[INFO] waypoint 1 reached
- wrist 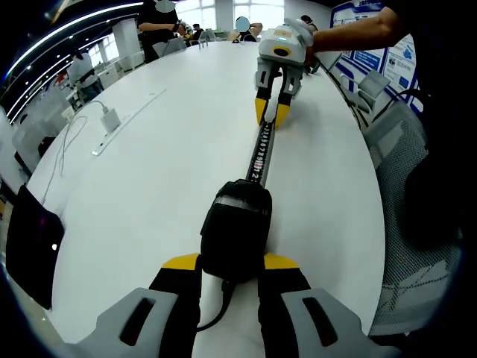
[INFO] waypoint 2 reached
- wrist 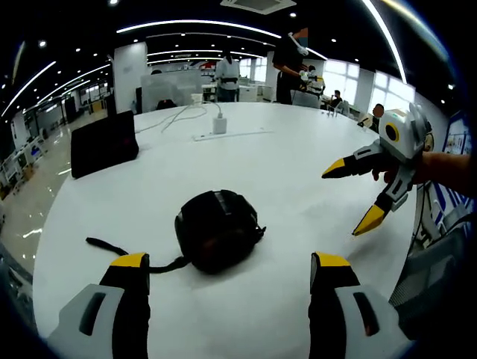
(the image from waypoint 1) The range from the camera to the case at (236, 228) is 9.4 cm.
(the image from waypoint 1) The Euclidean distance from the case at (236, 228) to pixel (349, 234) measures 18.7 cm.
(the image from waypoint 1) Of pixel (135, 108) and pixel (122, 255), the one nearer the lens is pixel (122, 255).
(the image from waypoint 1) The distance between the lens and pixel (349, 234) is 17.3 cm.
